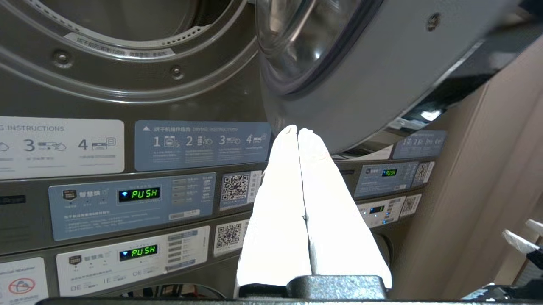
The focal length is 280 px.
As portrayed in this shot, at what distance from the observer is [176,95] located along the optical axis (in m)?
0.493

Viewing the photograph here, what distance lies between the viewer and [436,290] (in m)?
1.359

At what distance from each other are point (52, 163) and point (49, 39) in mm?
182

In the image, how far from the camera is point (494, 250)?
1.245 metres

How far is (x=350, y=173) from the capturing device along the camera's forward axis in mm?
778

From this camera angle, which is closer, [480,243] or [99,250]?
[99,250]

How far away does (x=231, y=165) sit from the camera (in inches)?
23.74

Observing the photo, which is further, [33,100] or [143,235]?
[143,235]

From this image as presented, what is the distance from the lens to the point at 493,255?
1.237 metres

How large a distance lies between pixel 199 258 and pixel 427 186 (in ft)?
2.876

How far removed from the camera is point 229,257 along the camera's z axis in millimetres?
709

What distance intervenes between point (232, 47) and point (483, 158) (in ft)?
3.629

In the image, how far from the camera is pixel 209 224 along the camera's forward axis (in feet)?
2.068

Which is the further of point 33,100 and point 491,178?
point 491,178

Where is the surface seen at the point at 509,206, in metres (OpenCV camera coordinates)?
(1.047, 0.229, 1.215)

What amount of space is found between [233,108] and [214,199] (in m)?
0.205

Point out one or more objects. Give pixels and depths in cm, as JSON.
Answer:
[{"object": "beige wall", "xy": [488, 190], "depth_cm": 121.7}]

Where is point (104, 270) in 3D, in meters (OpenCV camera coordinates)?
(-0.321, 0.222, 0.531)
